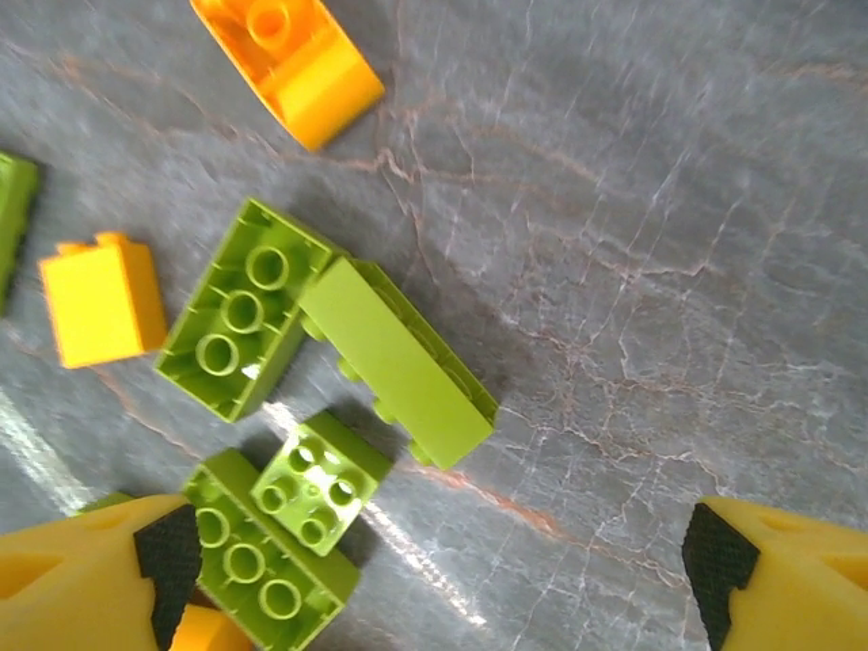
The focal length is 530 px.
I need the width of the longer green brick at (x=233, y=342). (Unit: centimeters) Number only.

4

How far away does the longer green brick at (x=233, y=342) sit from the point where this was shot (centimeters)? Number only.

16

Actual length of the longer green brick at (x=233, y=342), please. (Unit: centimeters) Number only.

7

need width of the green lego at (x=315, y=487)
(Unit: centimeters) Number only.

3

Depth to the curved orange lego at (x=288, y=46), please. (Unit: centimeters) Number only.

16

